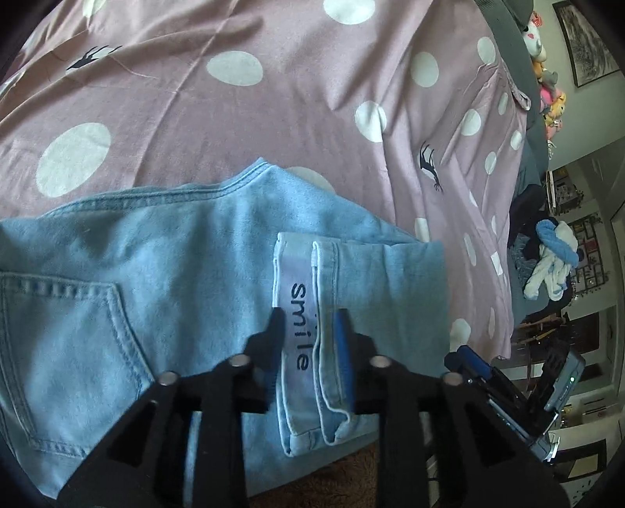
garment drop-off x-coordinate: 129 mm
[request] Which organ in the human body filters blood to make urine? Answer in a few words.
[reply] The kidney
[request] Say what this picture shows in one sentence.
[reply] A pair of dark gripper fingers is over a light blue denim garment with a "smile" label, lying on a pinkish bed cover with pale dots and small deer shapes.
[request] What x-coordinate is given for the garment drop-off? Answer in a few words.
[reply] 129 mm
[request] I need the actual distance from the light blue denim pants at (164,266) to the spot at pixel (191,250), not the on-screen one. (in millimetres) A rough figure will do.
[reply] Estimated: 18 mm.
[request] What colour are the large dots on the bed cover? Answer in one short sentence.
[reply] The large dots are white.
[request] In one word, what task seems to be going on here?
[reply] Folding
